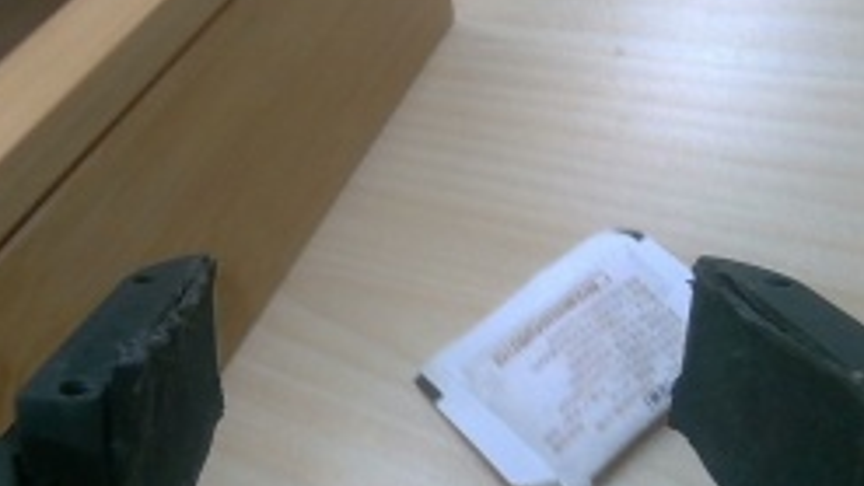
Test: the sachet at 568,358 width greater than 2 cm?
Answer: yes
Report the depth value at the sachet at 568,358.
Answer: 17.5 cm
